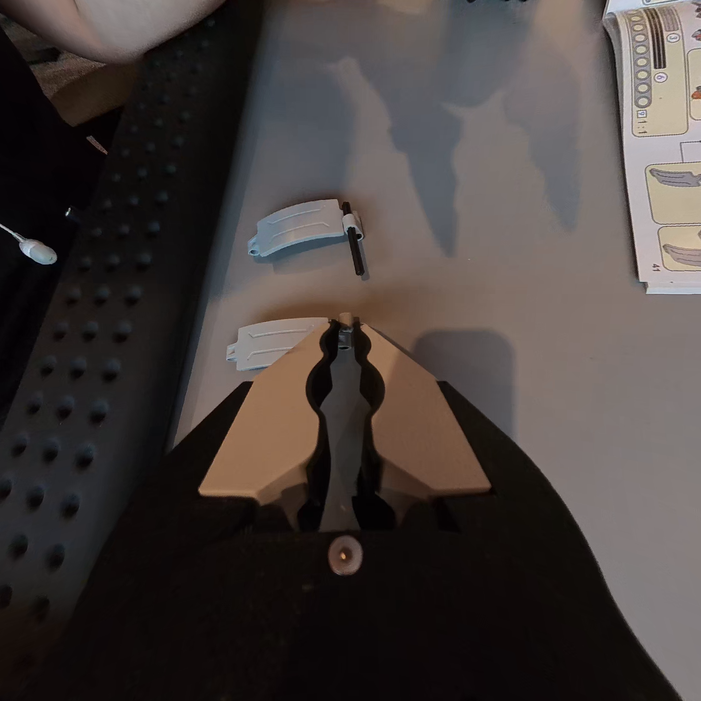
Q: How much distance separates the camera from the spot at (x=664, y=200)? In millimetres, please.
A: Looks like 148 mm.
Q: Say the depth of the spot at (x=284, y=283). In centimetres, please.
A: Approximately 17.8 cm.
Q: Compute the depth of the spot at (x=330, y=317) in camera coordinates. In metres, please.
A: Estimated at 0.166 m.
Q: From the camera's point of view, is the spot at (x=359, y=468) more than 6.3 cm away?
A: yes
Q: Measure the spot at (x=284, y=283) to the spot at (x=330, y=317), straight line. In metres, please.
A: Somewhere around 0.038 m.
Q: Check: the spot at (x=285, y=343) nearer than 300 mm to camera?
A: yes
